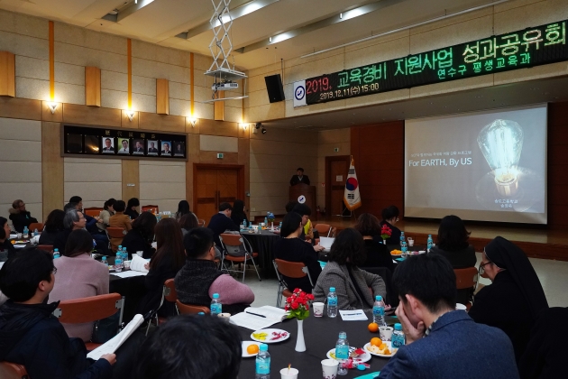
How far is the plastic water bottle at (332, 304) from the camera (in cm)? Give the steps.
Edge pixels: (332, 286), (332, 317)
Actual size ~ 20.3 cm
Size in the image = 317 - 286 = 31 px
Focal length ~ 420 px
Distance = focal length * actual size / size in the image = 420 * 20.3 / 31 = 275.0 cm
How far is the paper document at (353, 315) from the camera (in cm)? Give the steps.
Edge pixels: (340, 315), (365, 314)
Actual size ~ 16.6 cm
Size in the image = sqrt((365 - 340)**2 + (315 - 314)**2) = 25 px
Distance = focal length * actual size / size in the image = 420 * 16.6 / 25 = 278.9 cm
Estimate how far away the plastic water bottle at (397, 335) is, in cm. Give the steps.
Edge pixels: (398, 322), (398, 348)
Actual size ~ 13.4 cm
Size in the image = 348 - 322 = 26 px
Distance = focal length * actual size / size in the image = 420 * 13.4 / 26 = 216.5 cm
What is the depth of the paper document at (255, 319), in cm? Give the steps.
Edge pixels: (229, 320), (288, 314)
Actual size ~ 37.5 cm
Size in the image = sqrt((288 - 229)**2 + (320 - 314)**2) = 59 px
Distance = focal length * actual size / size in the image = 420 * 37.5 / 59 = 266.9 cm
